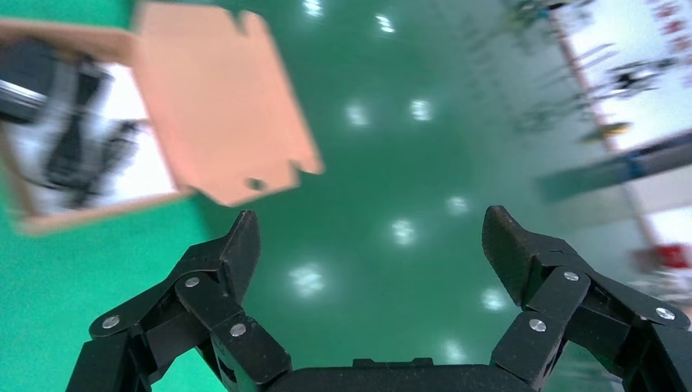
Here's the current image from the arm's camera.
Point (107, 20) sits 53.6 centimetres from the camera.
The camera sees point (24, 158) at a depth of 40.7 centimetres.
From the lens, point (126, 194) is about 46.0 centimetres away.
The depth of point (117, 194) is 45.3 centimetres.
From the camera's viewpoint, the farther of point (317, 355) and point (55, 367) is point (317, 355).
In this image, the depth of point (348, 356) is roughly 57.1 centimetres.
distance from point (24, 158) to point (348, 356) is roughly 50.6 centimetres
